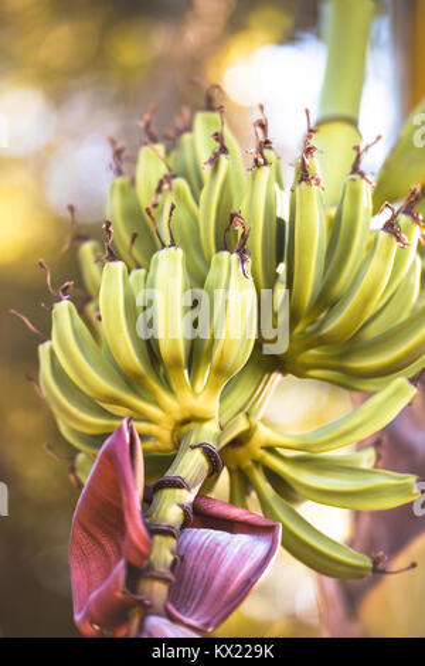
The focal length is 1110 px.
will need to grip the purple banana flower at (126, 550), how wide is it 5.2 in
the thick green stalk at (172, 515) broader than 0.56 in Yes
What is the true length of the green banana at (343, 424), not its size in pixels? 5.6 in
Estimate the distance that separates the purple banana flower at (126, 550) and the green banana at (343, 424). 10.3 in
